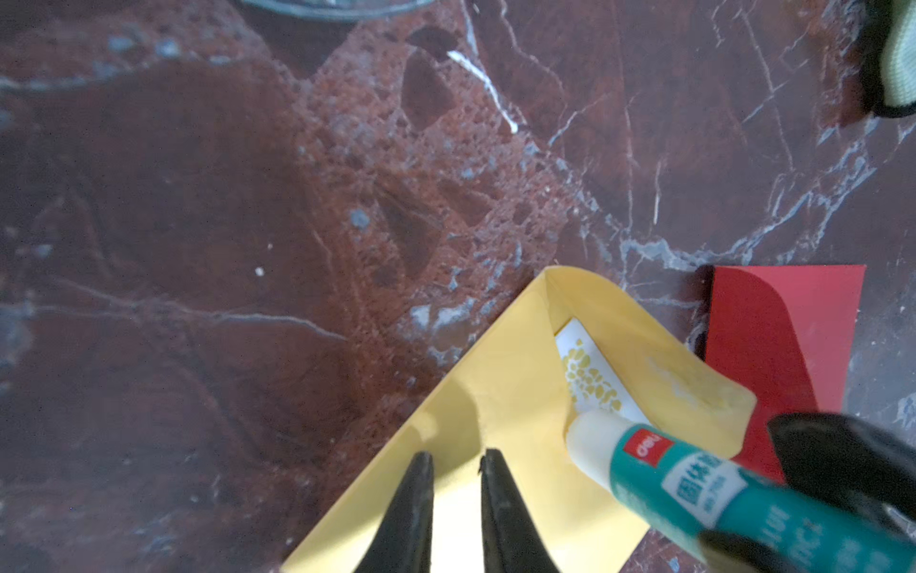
Query: Looking at the gripper, is the white patterned card seen at (590, 377) off to its left or its right?
A. right B. left
Result: A.
Query: The glue stick seen at (694, 476), the red envelope seen at (784, 347): which is nearer to the fingertips?
A. the red envelope B. the glue stick
Result: B.
Query: Quick check: fingertips to the white patterned card seen at (590, 377), along the approach axis, how far?
A. 97 mm B. 12 mm C. 24 mm D. 49 mm
Result: C.
Query: wrist view, fingers at the white patterned card seen at (590, 377), up or down?
A. up B. down
Result: A.
